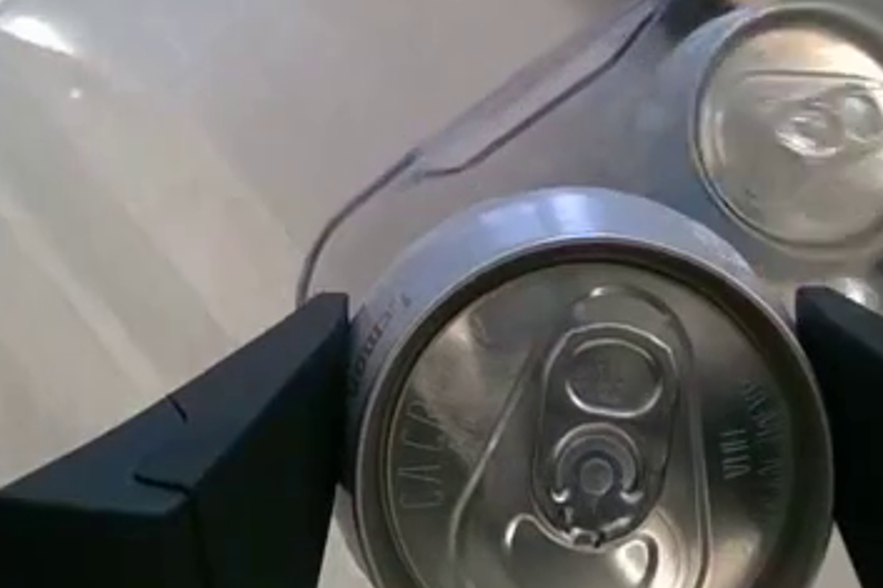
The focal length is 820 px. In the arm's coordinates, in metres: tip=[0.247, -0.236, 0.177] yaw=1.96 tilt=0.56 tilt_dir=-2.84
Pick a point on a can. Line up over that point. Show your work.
Can: pixel (589, 496)
Where the gripper would land: (579, 325)
Gap right in the image: about -0.001 m
Gap up in the image: about -0.019 m
Image right, in the arm's axes = (cos(yaw), sin(yaw)) = (cos(1.96), sin(1.96)) = (-0.379, 0.925)
Image up, in the arm's axes = (-sin(yaw), cos(yaw)) = (-0.925, -0.379)
Move = gap right * image right + gap up * image up = -0.001 * (-0.379, 0.925) + (-0.019) * (-0.925, -0.379) = (0.018, 0.006) m
Goal = tip + move = (0.247, -0.236) + (0.018, 0.006) = (0.265, -0.230) m
Distance to move = sqrt(0.018^2 + 0.006^2) = 0.019 m
Lined up to begin with (within 0.02 m)? 0.019 < 0.02, so yes
